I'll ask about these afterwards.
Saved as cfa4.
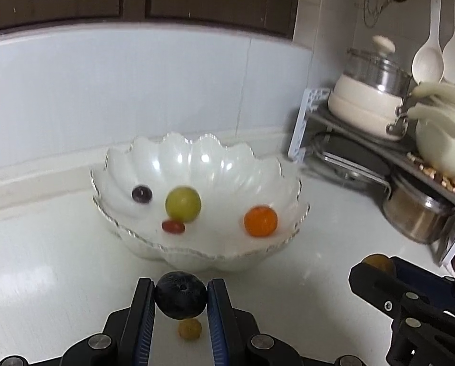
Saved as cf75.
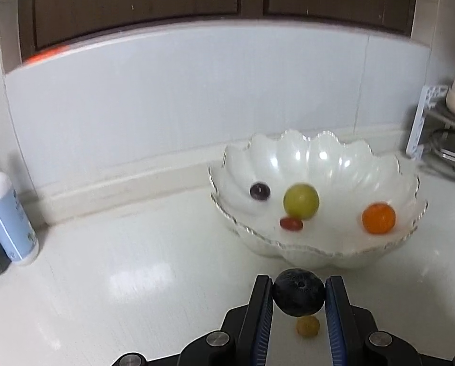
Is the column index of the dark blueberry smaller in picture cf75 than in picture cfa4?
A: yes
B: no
B

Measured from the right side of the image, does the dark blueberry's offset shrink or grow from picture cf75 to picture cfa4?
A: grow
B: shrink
A

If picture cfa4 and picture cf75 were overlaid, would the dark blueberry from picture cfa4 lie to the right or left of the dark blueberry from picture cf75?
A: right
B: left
B

